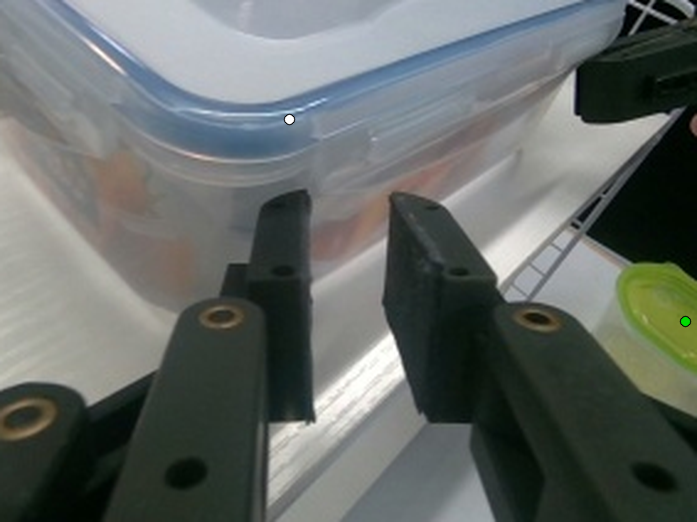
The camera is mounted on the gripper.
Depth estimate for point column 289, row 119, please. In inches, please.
3.9in
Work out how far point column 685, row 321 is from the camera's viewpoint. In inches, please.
16.5in
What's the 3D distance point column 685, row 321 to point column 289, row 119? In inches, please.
16.6in
